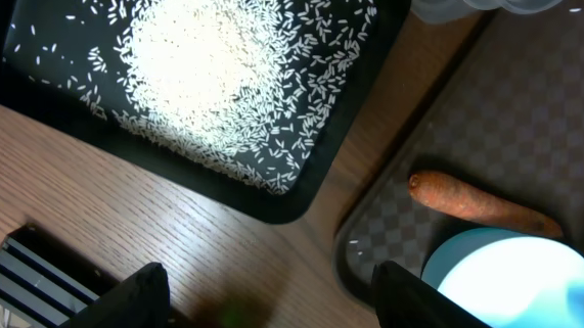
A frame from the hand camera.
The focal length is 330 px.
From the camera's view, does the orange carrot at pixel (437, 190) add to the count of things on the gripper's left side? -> no
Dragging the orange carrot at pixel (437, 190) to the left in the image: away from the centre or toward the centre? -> toward the centre
